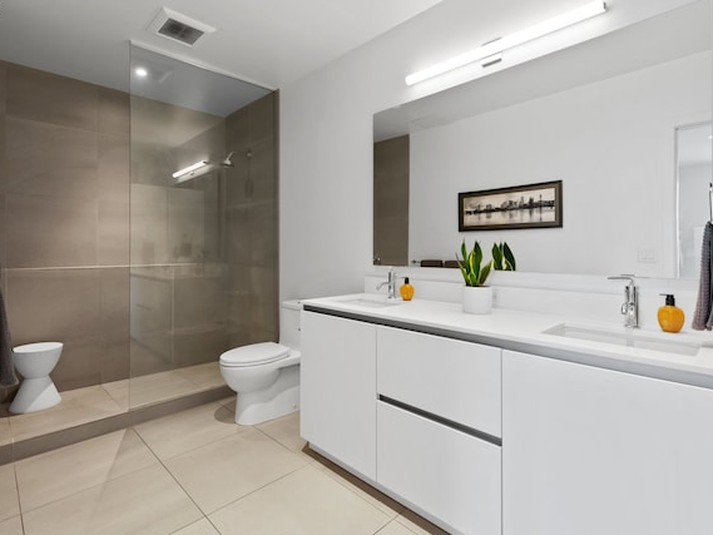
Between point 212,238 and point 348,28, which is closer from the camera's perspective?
point 348,28

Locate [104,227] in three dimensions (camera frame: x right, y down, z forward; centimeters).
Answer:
(-197, -31, 303)

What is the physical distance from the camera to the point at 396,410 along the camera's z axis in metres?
1.69

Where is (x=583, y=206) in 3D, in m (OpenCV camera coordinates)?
(0.94, -0.26, 1.68)

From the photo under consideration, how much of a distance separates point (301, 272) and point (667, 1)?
2425 mm

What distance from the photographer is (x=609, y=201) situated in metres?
1.61

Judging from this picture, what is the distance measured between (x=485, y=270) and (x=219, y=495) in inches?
63.3

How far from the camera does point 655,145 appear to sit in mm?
1502

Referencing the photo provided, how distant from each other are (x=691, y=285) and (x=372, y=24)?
206cm

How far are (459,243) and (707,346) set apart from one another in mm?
1053

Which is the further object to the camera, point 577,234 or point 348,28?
point 348,28

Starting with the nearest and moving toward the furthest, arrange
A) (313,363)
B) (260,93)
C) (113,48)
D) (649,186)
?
(649,186)
(313,363)
(113,48)
(260,93)

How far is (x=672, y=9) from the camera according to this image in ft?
4.85

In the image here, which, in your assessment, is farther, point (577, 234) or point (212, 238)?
point (212, 238)

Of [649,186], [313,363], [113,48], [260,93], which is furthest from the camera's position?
[260,93]

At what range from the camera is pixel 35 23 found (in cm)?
225

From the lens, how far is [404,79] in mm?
2328

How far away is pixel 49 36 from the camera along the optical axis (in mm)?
2389

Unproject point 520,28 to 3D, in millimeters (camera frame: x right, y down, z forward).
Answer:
(768, -1124, 1884)

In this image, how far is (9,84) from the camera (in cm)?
263

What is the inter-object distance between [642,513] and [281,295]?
8.57 ft

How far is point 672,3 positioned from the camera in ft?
4.86

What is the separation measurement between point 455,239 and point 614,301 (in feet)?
2.49
